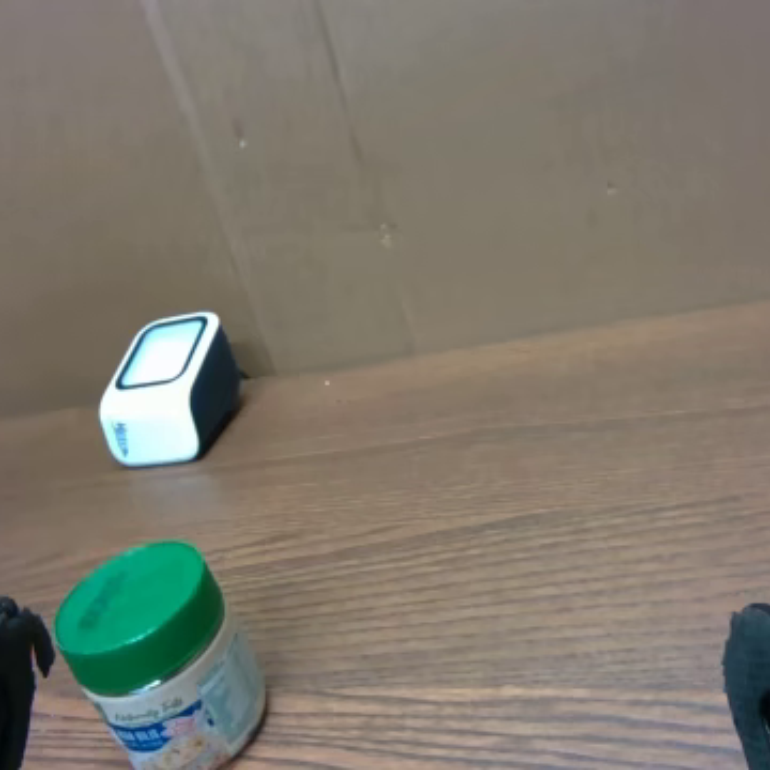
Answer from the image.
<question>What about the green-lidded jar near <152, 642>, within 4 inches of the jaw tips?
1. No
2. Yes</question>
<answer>1. No</answer>
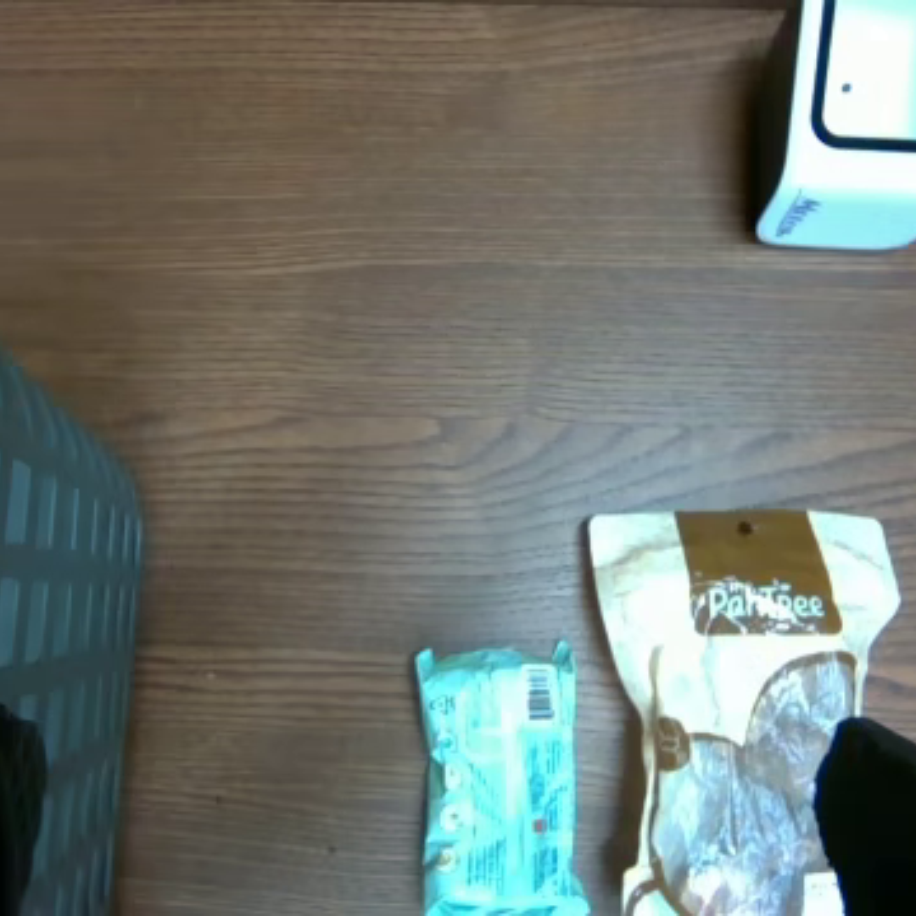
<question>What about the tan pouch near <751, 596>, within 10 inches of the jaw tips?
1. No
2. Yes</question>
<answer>1. No</answer>
